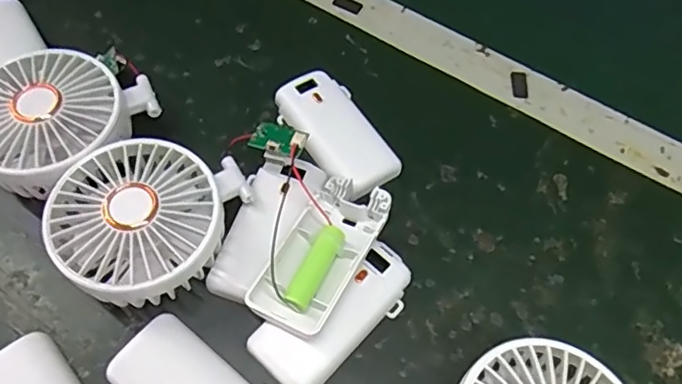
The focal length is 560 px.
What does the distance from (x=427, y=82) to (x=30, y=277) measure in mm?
278

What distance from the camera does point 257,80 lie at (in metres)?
0.385

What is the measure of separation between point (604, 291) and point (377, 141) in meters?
0.162

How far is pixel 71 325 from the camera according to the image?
0.296 metres

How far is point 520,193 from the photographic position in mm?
355

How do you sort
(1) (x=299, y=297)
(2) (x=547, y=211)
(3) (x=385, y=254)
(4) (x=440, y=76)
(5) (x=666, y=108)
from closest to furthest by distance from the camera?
1. (1) (x=299, y=297)
2. (3) (x=385, y=254)
3. (2) (x=547, y=211)
4. (4) (x=440, y=76)
5. (5) (x=666, y=108)

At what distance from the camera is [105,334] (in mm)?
294

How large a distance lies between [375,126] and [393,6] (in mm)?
122

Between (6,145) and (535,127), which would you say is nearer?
(6,145)

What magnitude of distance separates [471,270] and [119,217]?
19.7cm

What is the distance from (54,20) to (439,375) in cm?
35.5

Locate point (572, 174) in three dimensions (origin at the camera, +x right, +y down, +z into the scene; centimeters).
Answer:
(15.1, -1.1, 36.4)

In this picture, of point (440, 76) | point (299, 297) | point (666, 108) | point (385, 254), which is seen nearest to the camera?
point (299, 297)

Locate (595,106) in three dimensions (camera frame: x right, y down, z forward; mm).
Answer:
(179, -60, 393)

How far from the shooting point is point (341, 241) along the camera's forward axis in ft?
1.006

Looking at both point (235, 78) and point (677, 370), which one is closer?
point (677, 370)

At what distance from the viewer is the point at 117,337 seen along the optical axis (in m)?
0.294

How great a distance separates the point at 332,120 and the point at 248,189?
0.252ft

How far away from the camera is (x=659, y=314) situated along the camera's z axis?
0.321 metres

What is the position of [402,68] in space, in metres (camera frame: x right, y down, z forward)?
(0.044, -0.089, 0.401)

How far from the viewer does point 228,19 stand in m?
0.413

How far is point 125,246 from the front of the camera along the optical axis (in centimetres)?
27.5
